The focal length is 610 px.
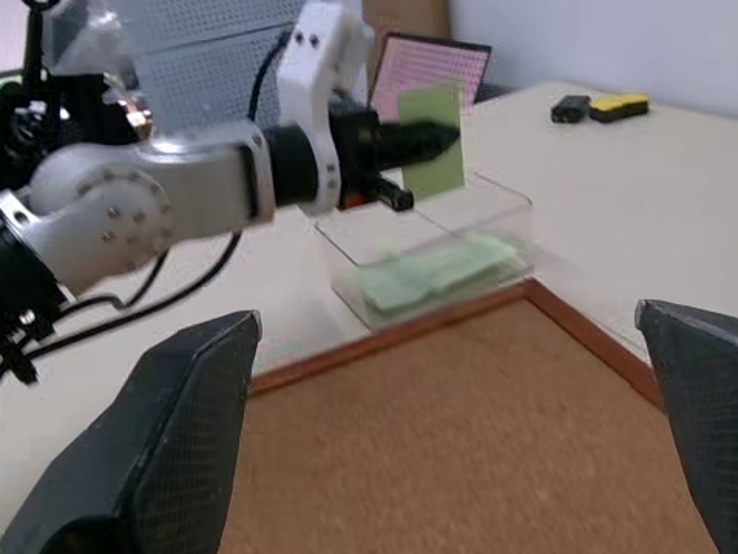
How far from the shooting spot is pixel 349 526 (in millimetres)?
279

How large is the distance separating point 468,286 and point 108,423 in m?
0.39

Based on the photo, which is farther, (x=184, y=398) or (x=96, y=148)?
(x=96, y=148)

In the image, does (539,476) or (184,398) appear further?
(539,476)

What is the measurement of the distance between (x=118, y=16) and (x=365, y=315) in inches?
41.93

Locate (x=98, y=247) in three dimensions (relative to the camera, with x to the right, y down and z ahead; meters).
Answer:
(-0.127, -0.014, 0.291)

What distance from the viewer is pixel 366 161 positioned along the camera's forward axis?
352 mm

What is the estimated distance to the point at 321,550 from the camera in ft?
0.89

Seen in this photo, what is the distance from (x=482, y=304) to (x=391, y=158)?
0.12 metres

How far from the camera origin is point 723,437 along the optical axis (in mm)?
77

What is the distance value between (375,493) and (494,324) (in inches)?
5.78

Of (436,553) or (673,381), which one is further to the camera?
(436,553)

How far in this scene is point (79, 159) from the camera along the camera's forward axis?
0.950ft

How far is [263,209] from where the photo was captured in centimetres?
33.2

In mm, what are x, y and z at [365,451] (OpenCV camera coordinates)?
(-2, 90, 318)

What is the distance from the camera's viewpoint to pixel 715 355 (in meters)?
0.08

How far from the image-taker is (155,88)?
1291 millimetres

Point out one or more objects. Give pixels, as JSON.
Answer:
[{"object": "clear box", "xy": [429, 249]}]
